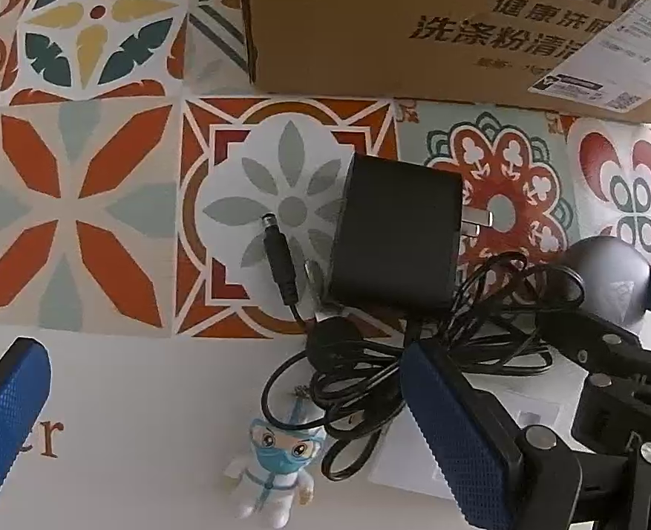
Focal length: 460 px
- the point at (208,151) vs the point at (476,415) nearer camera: The point at (476,415).
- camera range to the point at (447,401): 3.8 in.
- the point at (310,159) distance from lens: 7.1 in.
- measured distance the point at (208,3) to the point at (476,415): 7.7 in.
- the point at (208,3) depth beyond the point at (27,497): 1.4 in.
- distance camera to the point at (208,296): 6.6 in.
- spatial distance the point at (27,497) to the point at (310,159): 7.4 in.
